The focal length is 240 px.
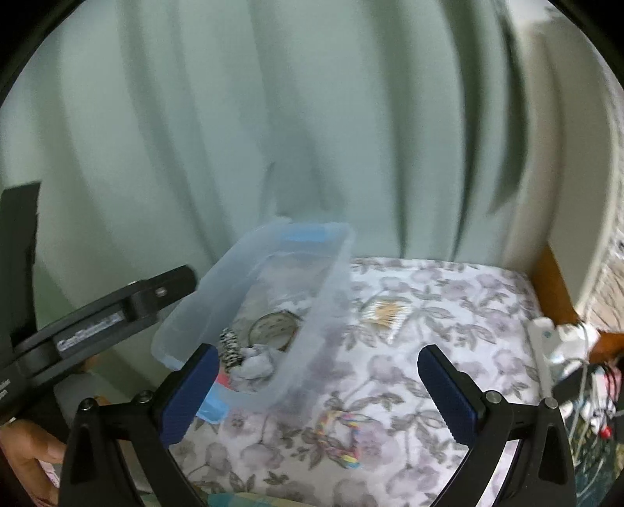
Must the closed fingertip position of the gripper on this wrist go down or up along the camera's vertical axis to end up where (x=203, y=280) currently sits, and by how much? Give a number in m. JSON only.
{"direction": "up", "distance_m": 0.026}

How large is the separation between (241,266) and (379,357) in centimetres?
28.3

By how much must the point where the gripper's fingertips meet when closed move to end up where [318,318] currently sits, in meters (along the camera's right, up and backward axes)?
(0.002, -0.009, -0.114)

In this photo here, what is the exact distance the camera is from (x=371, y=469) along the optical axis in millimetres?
223

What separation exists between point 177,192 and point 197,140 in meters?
0.12

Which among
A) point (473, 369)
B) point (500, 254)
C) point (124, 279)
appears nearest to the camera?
point (473, 369)

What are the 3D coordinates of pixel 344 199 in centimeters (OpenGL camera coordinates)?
(5.4, 14.3, -44.0)

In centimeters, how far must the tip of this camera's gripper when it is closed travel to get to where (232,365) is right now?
23.5

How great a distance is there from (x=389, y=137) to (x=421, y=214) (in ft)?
0.51

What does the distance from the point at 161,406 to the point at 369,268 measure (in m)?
0.51

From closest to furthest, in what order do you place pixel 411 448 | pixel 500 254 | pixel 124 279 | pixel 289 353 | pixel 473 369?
pixel 289 353 < pixel 411 448 < pixel 473 369 < pixel 124 279 < pixel 500 254

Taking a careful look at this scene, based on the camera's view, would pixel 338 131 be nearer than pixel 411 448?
No

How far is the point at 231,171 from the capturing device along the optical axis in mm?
429

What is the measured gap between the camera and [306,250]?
0.43m

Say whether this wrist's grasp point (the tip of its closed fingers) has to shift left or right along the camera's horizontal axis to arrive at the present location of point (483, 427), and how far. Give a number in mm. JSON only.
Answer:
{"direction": "right", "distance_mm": 51}

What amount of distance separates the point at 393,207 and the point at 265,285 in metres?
0.34

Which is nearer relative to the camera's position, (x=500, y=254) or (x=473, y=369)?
(x=473, y=369)

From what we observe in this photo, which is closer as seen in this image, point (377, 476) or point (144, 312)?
point (144, 312)

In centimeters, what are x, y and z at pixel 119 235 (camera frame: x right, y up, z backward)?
(-35.5, 7.1, -32.3)

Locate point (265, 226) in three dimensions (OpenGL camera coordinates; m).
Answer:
(-0.092, 0.088, -0.432)

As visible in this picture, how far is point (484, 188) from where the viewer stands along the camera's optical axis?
0.32 meters

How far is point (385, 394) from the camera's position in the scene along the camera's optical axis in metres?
0.30

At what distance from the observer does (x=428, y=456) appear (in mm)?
214

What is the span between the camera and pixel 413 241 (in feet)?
1.52

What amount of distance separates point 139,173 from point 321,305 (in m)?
0.40

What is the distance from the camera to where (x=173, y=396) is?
0.07 meters

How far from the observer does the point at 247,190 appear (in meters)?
0.47
